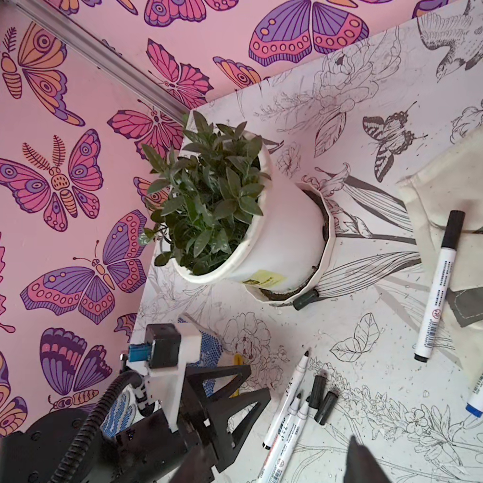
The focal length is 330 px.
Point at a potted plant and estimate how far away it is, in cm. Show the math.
Pixel: (237, 227)
Edge pixels: (224, 279), (241, 123)
Size in pixels = √((241 − 224)² + (279 − 123)²) = 157 px
Actual size ≈ 15.2 cm
Distance from the camera = focal length × actual size / size in pixels = 330 × 15.2 / 157 = 31.9 cm
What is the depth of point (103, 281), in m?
0.744
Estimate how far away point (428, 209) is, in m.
0.338
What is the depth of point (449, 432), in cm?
29.0
